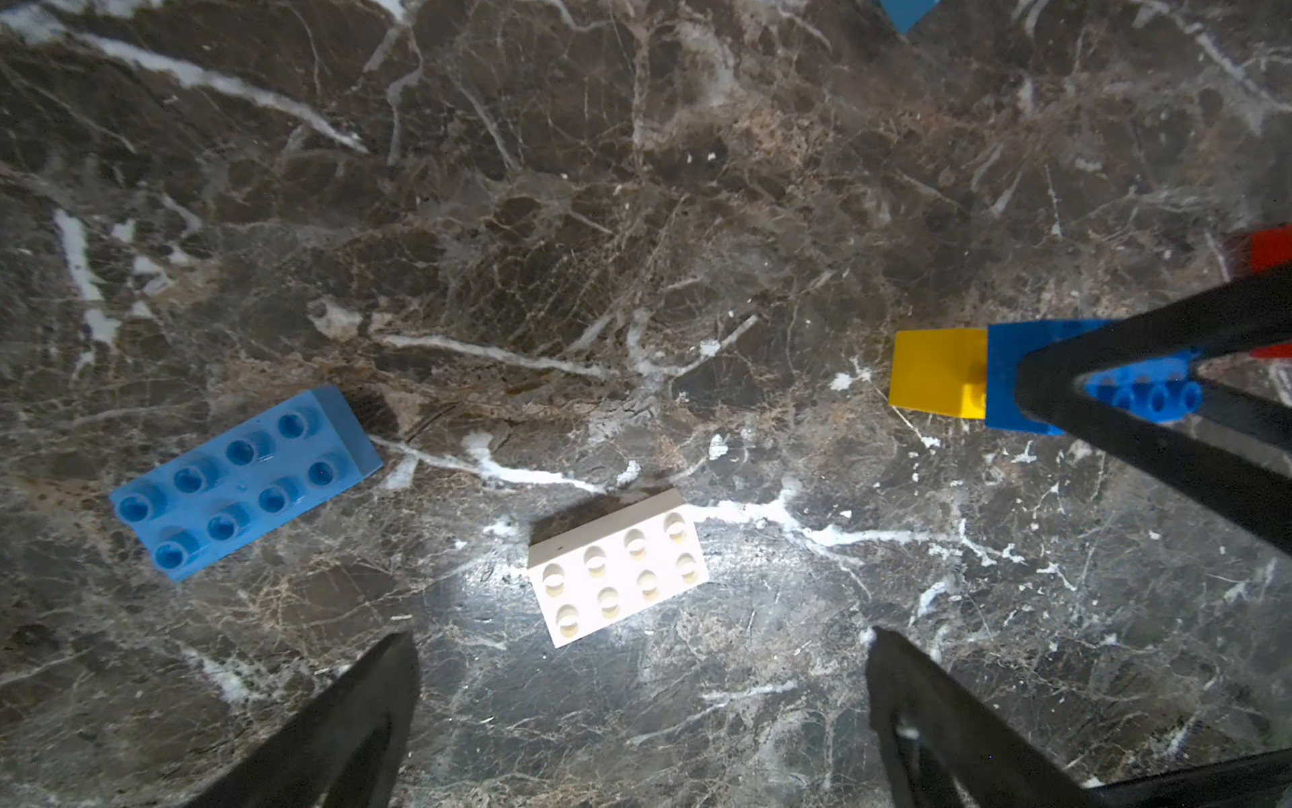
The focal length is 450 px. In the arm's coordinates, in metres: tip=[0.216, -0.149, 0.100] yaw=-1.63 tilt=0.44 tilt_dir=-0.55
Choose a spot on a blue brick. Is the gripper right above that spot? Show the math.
Blue brick: at (293, 456)
Where the gripper would land: (596, 528)
Offset right in the picture: about -0.097 m
Offset up in the picture: about 0.031 m
Picture right, in the arm's axes = (cos(yaw), sin(yaw)) = (cos(-1.63), sin(-1.63)) = (-0.059, -0.998)
Picture up, in the arm's axes = (-sin(yaw), cos(yaw)) = (0.998, -0.059)
Move = offset right * picture right + offset up * picture up = -0.097 * (-0.059, -0.998) + 0.031 * (0.998, -0.059) = (0.037, 0.095) m
Goal = tip + move = (0.216, -0.149) + (0.037, 0.095) = (0.253, -0.054) m
Length of the move = sqrt(0.037^2 + 0.095^2) = 0.102 m
Lined up (within 0.02 m)? 0.102 >= 0.02, so no
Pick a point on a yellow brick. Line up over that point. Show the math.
Yellow brick: at (939, 360)
Where the gripper would land: (596, 528)
Offset right in the picture: about 0.136 m
Offset up in the picture: about 0.059 m
Picture right, in the arm's axes = (cos(yaw), sin(yaw)) = (cos(-1.63), sin(-1.63)) = (-0.059, -0.998)
Picture up, in the arm's axes = (-sin(yaw), cos(yaw)) = (0.998, -0.059)
Move = offset right * picture right + offset up * picture up = 0.136 * (-0.059, -0.998) + 0.059 * (0.998, -0.059) = (0.051, -0.139) m
Goal = tip + move = (0.216, -0.149) + (0.051, -0.139) = (0.267, -0.288) m
Length of the move = sqrt(0.051^2 + (-0.139)^2) = 0.148 m
Lined up before moving (within 0.02 m)? 0.148 >= 0.02, so no
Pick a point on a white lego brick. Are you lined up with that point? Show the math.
White lego brick: at (630, 559)
Where the gripper would land: (596, 528)
Offset right in the picture: about 0.012 m
Offset up in the picture: about -0.010 m
Picture right, in the arm's axes = (cos(yaw), sin(yaw)) = (cos(-1.63), sin(-1.63)) = (-0.059, -0.998)
Picture up, in the arm's axes = (-sin(yaw), cos(yaw)) = (0.998, -0.059)
Move = offset right * picture right + offset up * picture up = 0.012 * (-0.059, -0.998) + (-0.010) * (0.998, -0.059) = (-0.011, -0.011) m
Goal = tip + move = (0.216, -0.149) + (-0.011, -0.011) = (0.205, -0.160) m
Length of the move = sqrt((-0.011)^2 + (-0.011)^2) = 0.016 m
Lined up (within 0.02 m)? 0.016 < 0.02, so yes
